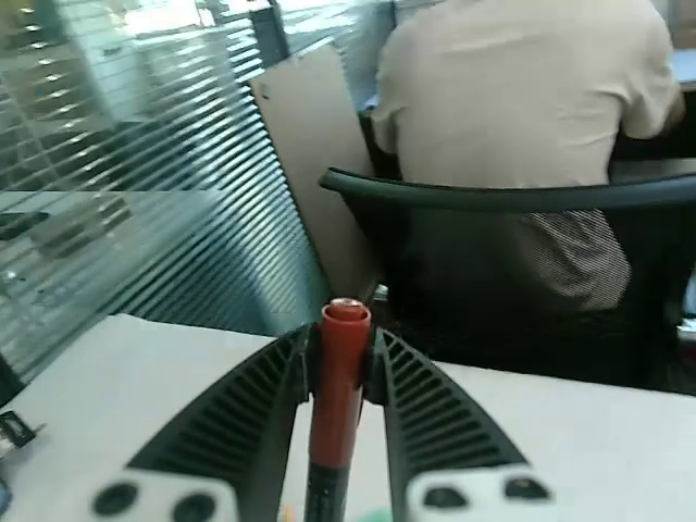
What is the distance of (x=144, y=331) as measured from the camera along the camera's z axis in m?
0.760

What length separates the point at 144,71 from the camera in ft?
3.075

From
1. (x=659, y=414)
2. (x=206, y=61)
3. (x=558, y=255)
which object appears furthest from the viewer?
(x=206, y=61)

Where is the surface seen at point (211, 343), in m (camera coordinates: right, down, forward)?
(-0.211, 0.117, 0.706)

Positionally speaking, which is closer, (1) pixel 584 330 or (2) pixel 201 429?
(2) pixel 201 429

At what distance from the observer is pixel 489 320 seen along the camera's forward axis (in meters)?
0.794

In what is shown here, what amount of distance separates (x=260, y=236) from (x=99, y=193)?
16.92 inches

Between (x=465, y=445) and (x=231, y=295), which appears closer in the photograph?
(x=465, y=445)

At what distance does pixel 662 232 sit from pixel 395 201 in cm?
33.8

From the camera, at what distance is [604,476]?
444 mm

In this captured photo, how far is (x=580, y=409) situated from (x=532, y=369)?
279mm

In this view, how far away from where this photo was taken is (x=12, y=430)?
53.5 centimetres

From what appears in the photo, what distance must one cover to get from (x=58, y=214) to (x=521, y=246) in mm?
715

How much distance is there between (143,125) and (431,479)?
0.994 meters

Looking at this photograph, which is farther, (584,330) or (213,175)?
(213,175)

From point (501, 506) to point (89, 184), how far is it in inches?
35.94

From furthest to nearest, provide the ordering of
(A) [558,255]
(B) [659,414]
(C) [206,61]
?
1. (C) [206,61]
2. (A) [558,255]
3. (B) [659,414]

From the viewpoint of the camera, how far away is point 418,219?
2.274 feet

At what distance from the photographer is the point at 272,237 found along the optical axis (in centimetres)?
127.0

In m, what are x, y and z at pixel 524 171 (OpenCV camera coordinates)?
(0.257, -0.139, 0.759)

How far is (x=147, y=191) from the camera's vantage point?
0.937 meters

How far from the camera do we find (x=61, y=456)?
1.896 feet

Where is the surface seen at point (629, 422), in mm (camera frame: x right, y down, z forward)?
(266, 158, 484)
